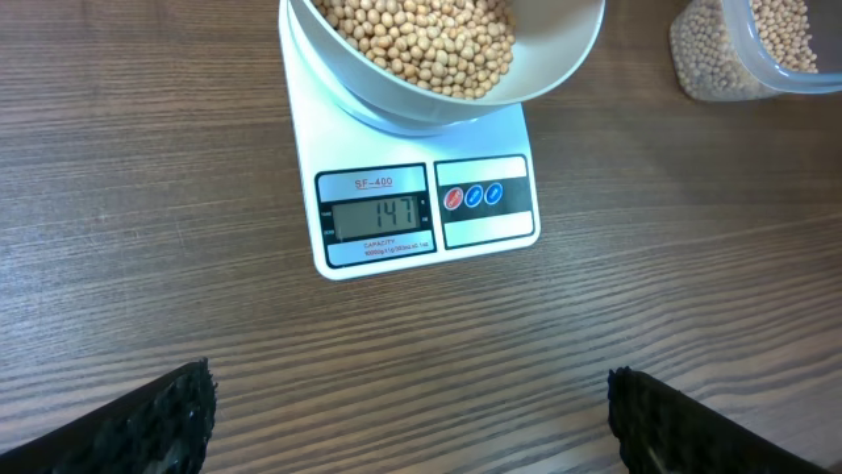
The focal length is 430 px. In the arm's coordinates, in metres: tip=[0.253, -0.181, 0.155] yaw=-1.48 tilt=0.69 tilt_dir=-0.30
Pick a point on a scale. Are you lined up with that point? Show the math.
Scale: at (422, 198)
Spot straight below the gripper: (334, 340)
Error right in the picture ≈ 0.048 m
Error up in the picture ≈ 0.086 m
Picture right, in the arm's axes = (cos(yaw), sin(yaw)) = (cos(-1.48), sin(-1.48)) = (0.091, -0.996)
Picture up, in the arm's axes = (-sin(yaw), cos(yaw)) = (0.996, 0.091)
Move = error right * picture right + error up * picture up = 0.048 * (0.091, -0.996) + 0.086 * (0.996, 0.091) = (0.090, -0.040) m
Goal = tip + move = (0.253, -0.181) + (0.090, -0.040) = (0.343, -0.221) m
Distance to move = sqrt(0.090^2 + (-0.040)^2) = 0.098 m
Lined up (within 0.02 m)? 0.098 >= 0.02, so no
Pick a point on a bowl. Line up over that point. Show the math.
Bowl: at (557, 30)
Spot straight below the gripper: (334, 340)
Error right in the picture ≈ 0.107 m
Error up in the picture ≈ 0.175 m
Picture right, in the arm's axes = (cos(yaw), sin(yaw)) = (cos(-1.48), sin(-1.48)) = (0.091, -0.996)
Picture up, in the arm's axes = (-sin(yaw), cos(yaw)) = (0.996, 0.091)
Move = error right * picture right + error up * picture up = 0.107 * (0.091, -0.996) + 0.175 * (0.996, 0.091) = (0.184, -0.091) m
Goal = tip + move = (0.253, -0.181) + (0.184, -0.091) = (0.437, -0.272) m
Distance to move = sqrt(0.184^2 + (-0.091)^2) = 0.205 m
Lined up already (within 0.02 m)? 0.205 >= 0.02, so no
